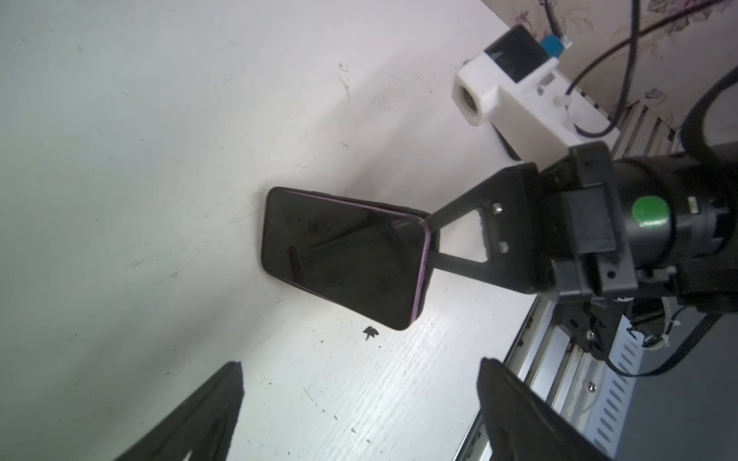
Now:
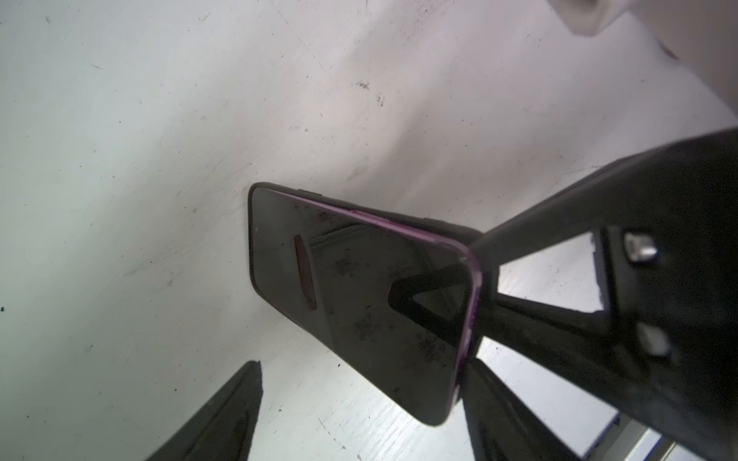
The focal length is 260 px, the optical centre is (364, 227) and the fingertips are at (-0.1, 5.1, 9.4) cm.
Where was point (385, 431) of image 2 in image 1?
[356, 393]
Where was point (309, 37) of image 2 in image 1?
[308, 108]
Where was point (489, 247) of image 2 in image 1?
[434, 217]
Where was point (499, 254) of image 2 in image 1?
[440, 220]
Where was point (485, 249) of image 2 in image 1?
[432, 219]
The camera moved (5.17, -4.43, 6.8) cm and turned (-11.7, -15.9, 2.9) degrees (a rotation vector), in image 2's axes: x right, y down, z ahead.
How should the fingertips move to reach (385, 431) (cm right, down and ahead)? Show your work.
In image 1: (356, 393)
Lens distortion: small
Corrected for the turn = (356, 393) rotated by (11.7, 15.9, -2.9) degrees = (433, 328)
Disparity in y = 328 - 431 = -103 px
Pixels from centre = 328 - 227 = 101 px
Depth = (focal length · move down - pixels from centre · move ahead) / disparity = (260 · (-4.43) - 101 · 6.8) / (-103) = (-1151.8 - 686.8) / (-103) = -1838.6 / (-103) = 17.9 cm
Right of the camera ≈ 1.5 cm
Down from the camera ≈ 13.2 cm
Offset = (right, down, depth) - fingertips = (1.5, 13.2, 17.9) - (-0.1, 5.1, 9.4) = (1.6, 8.1, 8.5) cm
Would the fingertips close on that exact spot? no
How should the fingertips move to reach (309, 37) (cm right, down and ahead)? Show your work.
In image 1: (308, 108)
Lens distortion: small
Corrected for the turn = (308, 108) rotated by (11.7, 15.9, -2.9) degrees = (371, 42)
Disparity in x = 371 - 309 = 62 px
Pixels from centre = 371 - 364 = 7 px
Depth = (focal length · move right - pixels from centre · move ahead) / disparity = (260 · 5.17 - 7 · 6.8) / 62 = (1344.2 - 47.6) / 62 = 1296.6 / 62 = 20.9 cm
Right of the camera ≈ -4.4 cm
Down from the camera ≈ -14.4 cm
Offset = (right, down, depth) - fingertips = (-4.4, -14.4, 20.9) - (-0.1, 5.1, 9.4) = (-4.3, -19.5, 11.5) cm
Would the fingertips close on that exact spot? no
